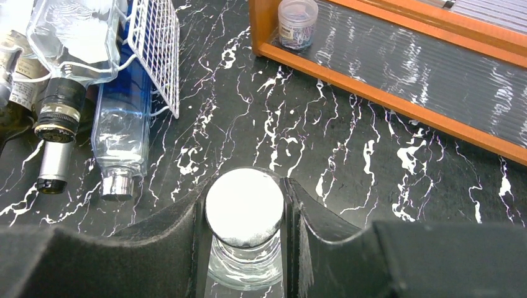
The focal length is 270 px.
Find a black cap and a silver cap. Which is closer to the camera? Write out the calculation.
Black cap: at (50, 186), depth ≈ 31.3 cm
Silver cap: at (244, 203), depth ≈ 11.7 cm
Compare the depths: 11.7 < 31.3
Closer to the camera: silver cap
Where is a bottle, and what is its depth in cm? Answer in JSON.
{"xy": [121, 122], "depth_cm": 32.1}
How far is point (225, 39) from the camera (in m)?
0.473
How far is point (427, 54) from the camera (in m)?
0.444
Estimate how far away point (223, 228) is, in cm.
11.3
